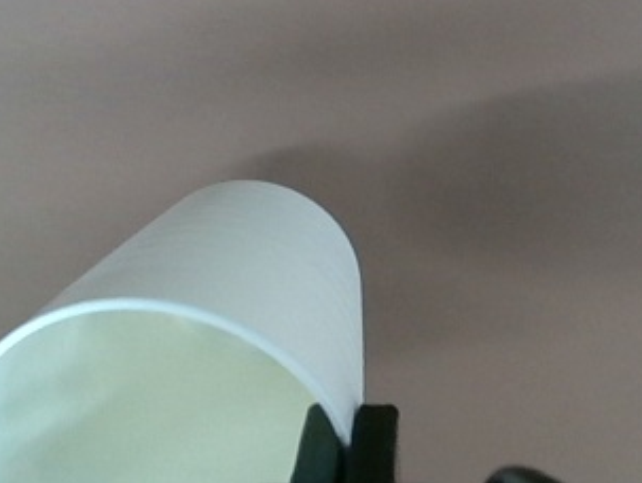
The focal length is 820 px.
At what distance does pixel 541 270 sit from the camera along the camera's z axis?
0.870 feet

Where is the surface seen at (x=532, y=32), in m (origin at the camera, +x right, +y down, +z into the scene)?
(0.063, -0.062, 0.234)

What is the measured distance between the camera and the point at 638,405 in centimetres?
27.8

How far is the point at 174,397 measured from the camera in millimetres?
215

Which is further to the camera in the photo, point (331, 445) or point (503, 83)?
point (503, 83)

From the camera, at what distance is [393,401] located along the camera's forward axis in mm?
300

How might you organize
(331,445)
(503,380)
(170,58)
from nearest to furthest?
(331,445) < (170,58) < (503,380)

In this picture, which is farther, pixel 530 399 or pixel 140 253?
pixel 530 399

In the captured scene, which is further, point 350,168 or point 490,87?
point 350,168

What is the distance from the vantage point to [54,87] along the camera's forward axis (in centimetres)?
28.0

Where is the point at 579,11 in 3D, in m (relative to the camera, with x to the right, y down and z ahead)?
(0.076, -0.067, 0.229)

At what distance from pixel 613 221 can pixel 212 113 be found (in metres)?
0.134

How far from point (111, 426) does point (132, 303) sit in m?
0.061

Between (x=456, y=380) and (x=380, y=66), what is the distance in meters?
0.114

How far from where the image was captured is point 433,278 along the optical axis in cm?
27.6

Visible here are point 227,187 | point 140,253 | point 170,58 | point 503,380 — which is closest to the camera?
point 140,253

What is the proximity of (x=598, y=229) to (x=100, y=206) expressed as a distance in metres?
0.169

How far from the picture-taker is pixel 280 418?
21.9 cm

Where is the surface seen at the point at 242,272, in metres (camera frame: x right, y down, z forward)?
(-0.015, 0.006, 0.163)

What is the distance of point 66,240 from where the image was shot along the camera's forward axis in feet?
0.998

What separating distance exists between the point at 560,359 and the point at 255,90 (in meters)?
0.136

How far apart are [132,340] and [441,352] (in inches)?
4.59

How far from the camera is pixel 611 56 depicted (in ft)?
0.761
